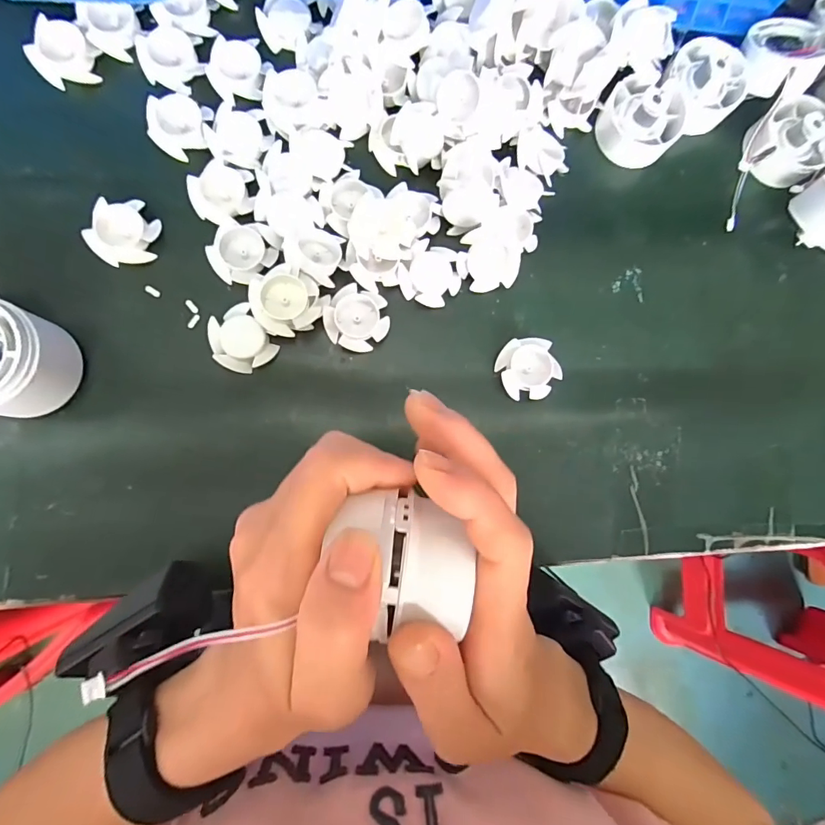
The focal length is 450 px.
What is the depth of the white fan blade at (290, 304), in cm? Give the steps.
Edge pixels: (248, 302), (323, 302)
Actual span ~ 4.6 cm
Apparent span = 323 - 248 = 75 px
Depth = focal length * actual span / apparent span = 450 * 4.6 / 75 = 27.6 cm
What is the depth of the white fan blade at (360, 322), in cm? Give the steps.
Edge pixels: (356, 284), (356, 352)
Actual span ~ 4.4 cm
Apparent span = 352 - 284 = 68 px
Depth = focal length * actual span / apparent span = 450 * 4.4 / 68 = 29.1 cm
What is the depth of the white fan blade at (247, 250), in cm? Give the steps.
Edge pixels: (205, 251), (279, 251)
Actual span ~ 4.7 cm
Apparent span = 279 - 205 = 74 px
Depth = focal length * actual span / apparent span = 450 * 4.7 / 74 = 28.6 cm
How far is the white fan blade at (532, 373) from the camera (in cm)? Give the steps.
Edge pixels: (493, 368), (561, 368)
Actual span ~ 4.5 cm
Apparent span = 561 - 493 = 68 px
Depth = focal length * actual span / apparent span = 450 * 4.5 / 68 = 29.8 cm
